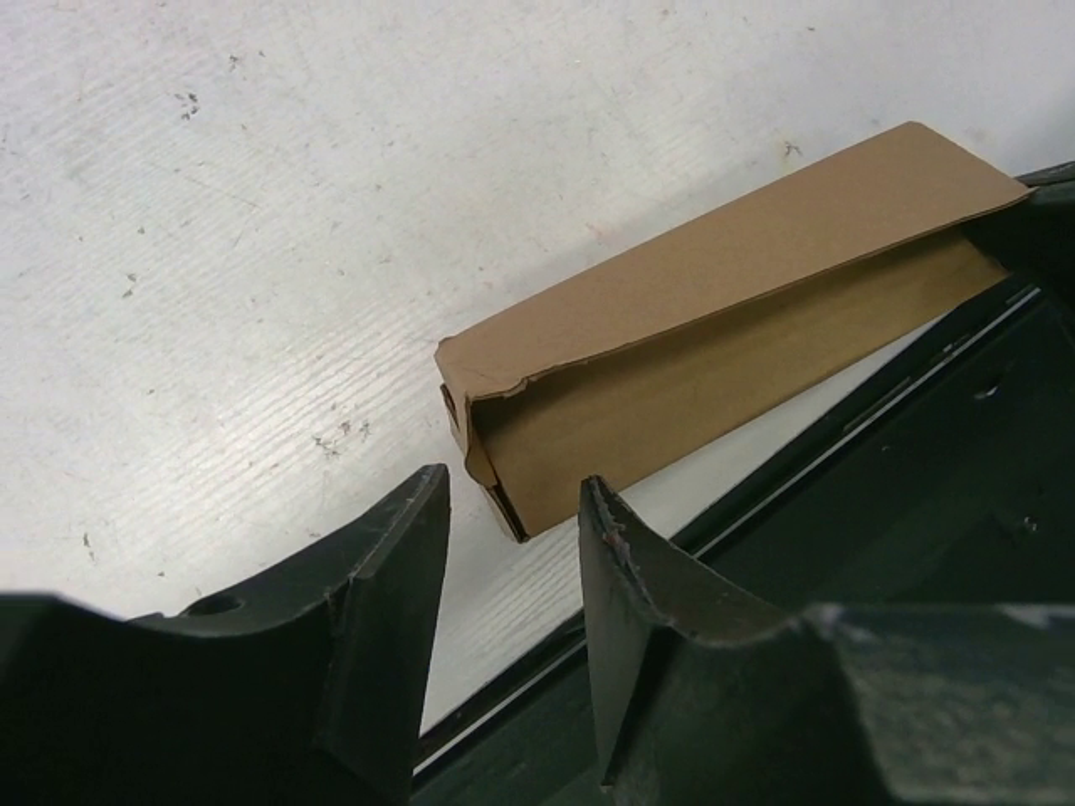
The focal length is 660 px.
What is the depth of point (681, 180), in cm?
29.7
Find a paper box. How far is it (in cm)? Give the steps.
Pixel: (706, 336)
Edge pixels: (693, 221), (782, 400)
Apparent size = sqrt((782 - 693)^2 + (400 - 221)^2) = 200 px
True size: about 6.2 cm
Distance from the camera = focal length * true size / apparent size = 660 * 6.2 / 200 = 20.5 cm
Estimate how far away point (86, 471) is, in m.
0.255
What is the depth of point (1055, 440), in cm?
31.2
